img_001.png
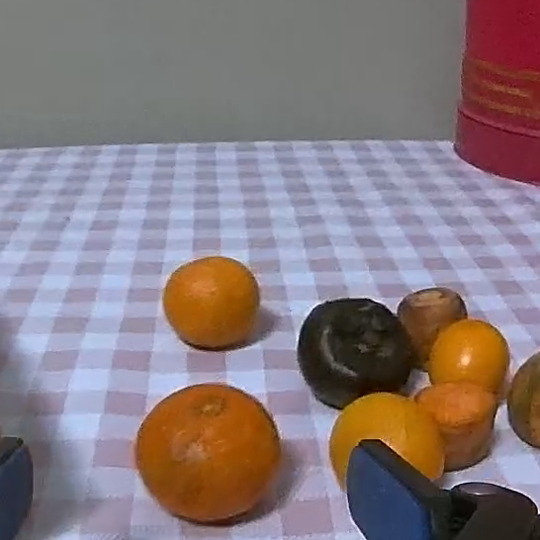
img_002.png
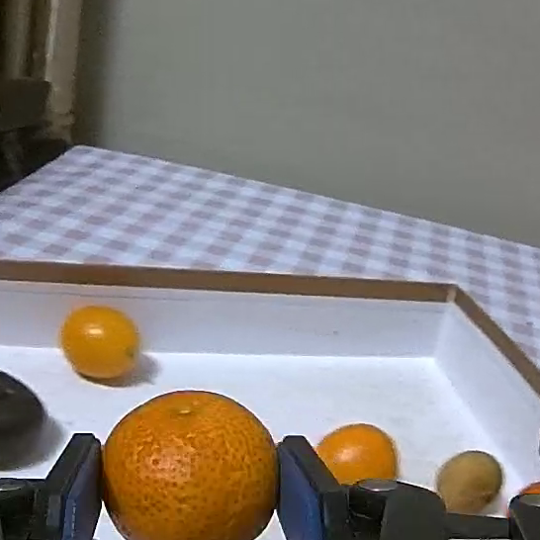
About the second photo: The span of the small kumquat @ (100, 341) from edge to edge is 36 mm.
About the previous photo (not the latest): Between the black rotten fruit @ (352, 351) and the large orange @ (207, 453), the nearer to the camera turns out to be the large orange.
